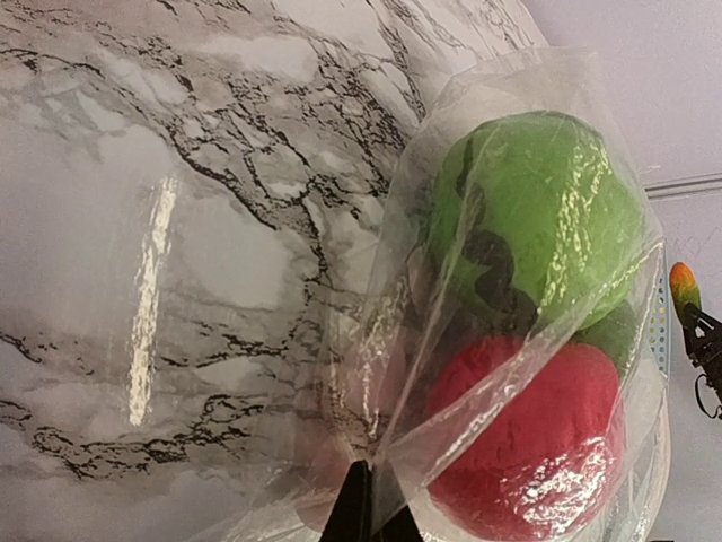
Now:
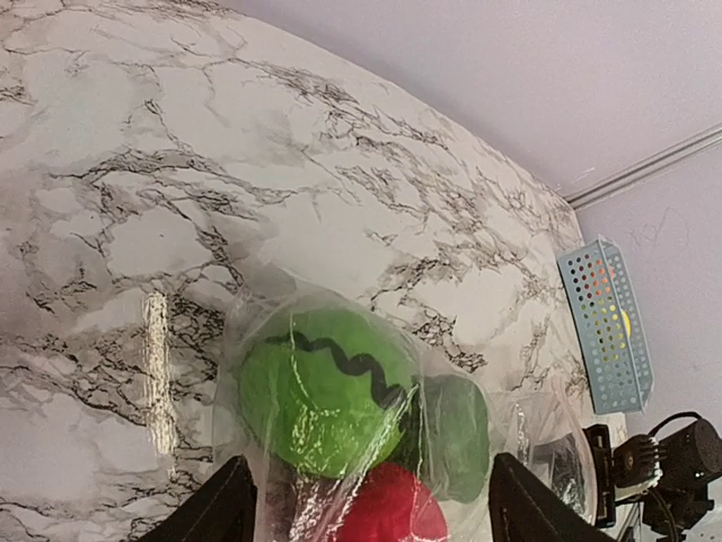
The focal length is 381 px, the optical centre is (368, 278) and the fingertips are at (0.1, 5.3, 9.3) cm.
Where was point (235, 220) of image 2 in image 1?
[415, 36]
